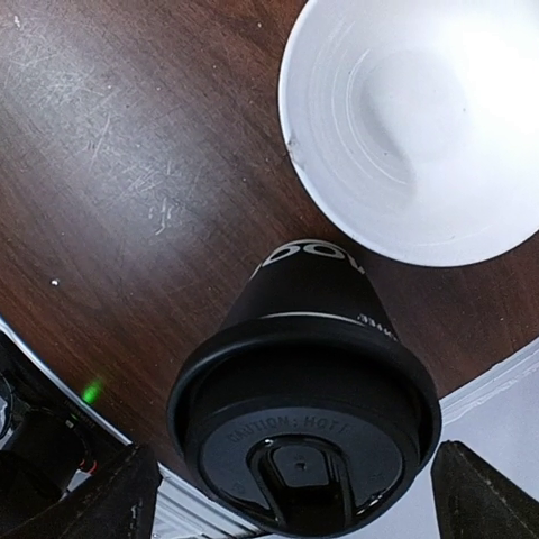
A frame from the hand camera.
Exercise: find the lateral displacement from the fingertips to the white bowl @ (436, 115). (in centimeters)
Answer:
I'd say 6.5 centimeters right.
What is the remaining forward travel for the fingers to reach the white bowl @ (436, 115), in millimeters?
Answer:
Around 107 millimeters to go.
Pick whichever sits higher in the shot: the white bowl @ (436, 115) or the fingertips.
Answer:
In the shot, the white bowl @ (436, 115) appears higher than the fingertips.
